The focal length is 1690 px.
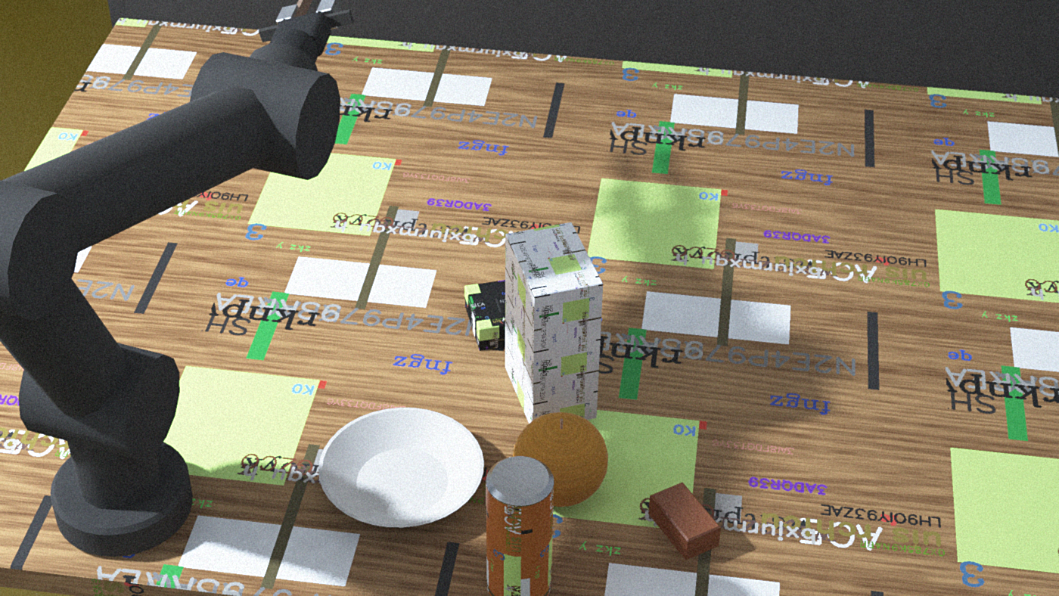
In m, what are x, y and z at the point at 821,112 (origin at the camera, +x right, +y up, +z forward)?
(0.335, 0.213, 1.940)

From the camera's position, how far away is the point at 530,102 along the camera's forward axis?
195.0 cm

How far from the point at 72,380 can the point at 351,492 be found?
29.1 centimetres

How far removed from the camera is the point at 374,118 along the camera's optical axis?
192.2 centimetres

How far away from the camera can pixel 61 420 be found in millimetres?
1347

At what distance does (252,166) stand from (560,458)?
352 millimetres

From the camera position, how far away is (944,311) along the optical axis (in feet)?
5.506

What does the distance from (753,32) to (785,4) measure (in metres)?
0.051

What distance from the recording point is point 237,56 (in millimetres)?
1400

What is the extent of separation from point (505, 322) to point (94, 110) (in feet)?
2.093

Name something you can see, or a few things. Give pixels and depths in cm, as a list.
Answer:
- plate [401, 467]: 150.4 cm
- can [519, 527]: 131.8 cm

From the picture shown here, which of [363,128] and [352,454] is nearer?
[352,454]

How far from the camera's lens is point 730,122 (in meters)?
1.923

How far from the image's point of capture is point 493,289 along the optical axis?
1652 millimetres

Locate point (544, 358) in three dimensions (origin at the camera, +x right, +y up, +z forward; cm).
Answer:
(1.3, -5.4, 149.0)

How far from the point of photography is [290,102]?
1.351 meters

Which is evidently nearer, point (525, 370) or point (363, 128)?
point (525, 370)

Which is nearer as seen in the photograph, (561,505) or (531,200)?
(561,505)
